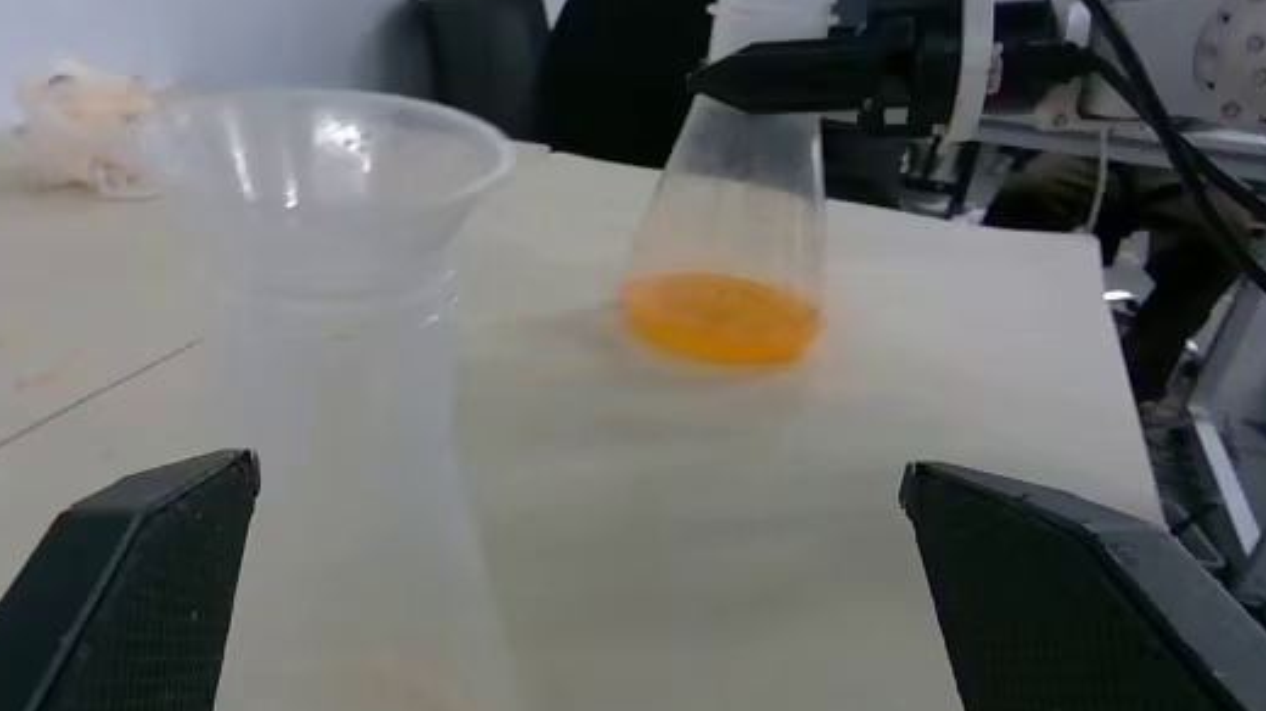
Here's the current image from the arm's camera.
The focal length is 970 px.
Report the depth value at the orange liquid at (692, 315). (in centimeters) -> 43.3 centimeters
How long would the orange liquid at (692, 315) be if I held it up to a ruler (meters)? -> 0.089 meters
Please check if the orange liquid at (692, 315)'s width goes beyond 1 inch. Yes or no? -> yes
